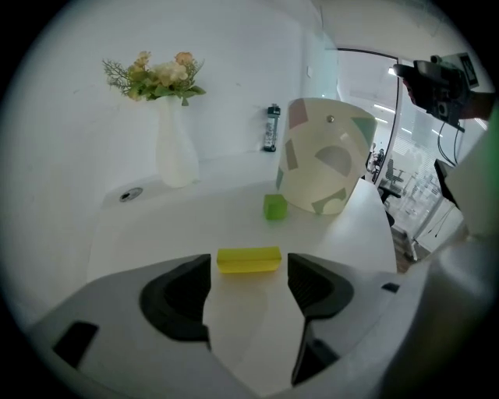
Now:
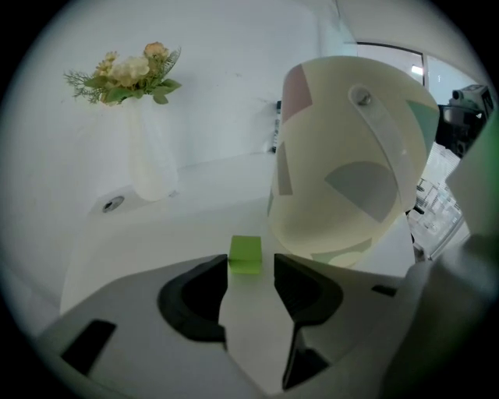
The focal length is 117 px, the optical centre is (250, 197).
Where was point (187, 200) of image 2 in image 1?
[211, 185]
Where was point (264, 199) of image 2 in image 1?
[270, 182]
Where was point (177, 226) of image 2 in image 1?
[212, 201]
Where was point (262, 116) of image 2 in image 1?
[255, 120]
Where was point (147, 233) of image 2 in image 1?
[186, 208]
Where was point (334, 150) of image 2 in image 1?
[318, 142]
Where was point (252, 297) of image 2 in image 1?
[284, 231]
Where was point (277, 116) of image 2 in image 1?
[267, 120]
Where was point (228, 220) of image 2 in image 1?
[250, 194]
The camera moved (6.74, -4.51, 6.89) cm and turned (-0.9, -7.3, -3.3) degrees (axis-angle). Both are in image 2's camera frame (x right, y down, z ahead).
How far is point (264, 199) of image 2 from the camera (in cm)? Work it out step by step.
Same point in image 1: (270, 182)
Lens distortion: small
Without the rotation = (270, 182) rotated by (0.9, 7.3, 3.3) degrees = (287, 181)
Disparity in x = 287 − 264 = 23 px
Pixels from centre = 287 − 250 = 37 px
Depth = (focal length × move right − pixels from centre × move ahead) / disparity = (117 × 6.74 − 37 × 6.89) / 23 = (788.58 − 254.93) / 23 = 533.65 / 23 = 23.2 cm
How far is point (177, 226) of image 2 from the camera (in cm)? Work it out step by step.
Same point in image 1: (212, 201)
Lens distortion: too large to triangulate
Depth by eye ≈ 16.4 cm
